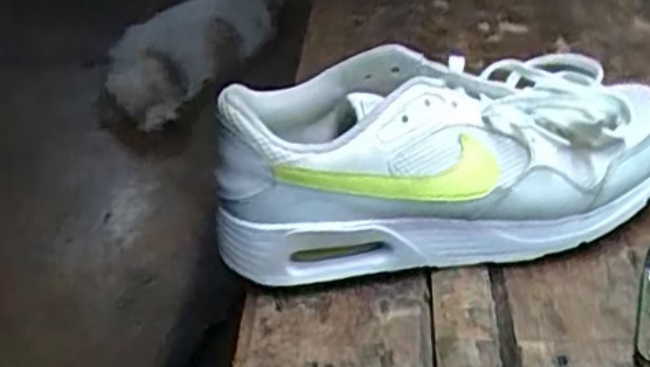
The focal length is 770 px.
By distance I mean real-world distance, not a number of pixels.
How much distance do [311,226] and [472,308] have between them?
3.74 inches

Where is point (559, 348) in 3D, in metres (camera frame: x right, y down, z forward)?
(0.115, 0.081, 0.377)

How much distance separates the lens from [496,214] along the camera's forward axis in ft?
1.343

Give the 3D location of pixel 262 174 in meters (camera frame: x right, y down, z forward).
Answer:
(-0.032, -0.004, 0.386)

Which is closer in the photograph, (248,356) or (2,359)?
(248,356)

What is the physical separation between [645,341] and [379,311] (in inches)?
5.18

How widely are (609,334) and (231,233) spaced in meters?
0.198

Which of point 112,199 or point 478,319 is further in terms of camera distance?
point 112,199

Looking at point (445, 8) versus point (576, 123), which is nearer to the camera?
point (576, 123)

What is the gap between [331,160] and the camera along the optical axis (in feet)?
1.266

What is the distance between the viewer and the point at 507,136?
0.410 metres

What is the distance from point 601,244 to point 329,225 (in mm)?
157

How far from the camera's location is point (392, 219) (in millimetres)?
405

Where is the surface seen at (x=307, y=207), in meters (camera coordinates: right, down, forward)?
(-0.009, 0.012, 0.392)

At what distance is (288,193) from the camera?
39.0cm

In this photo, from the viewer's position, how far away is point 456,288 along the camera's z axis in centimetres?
41.5

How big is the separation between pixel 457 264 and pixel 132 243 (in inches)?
50.21

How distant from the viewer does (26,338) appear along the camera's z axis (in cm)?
139.8

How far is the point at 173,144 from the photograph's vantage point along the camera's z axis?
6.916ft

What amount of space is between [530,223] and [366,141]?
0.344 ft

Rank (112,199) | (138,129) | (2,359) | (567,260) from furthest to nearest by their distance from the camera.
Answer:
(138,129) > (112,199) > (2,359) > (567,260)

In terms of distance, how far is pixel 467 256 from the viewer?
420 millimetres

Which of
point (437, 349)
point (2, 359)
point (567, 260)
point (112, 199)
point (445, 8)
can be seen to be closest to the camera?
point (437, 349)
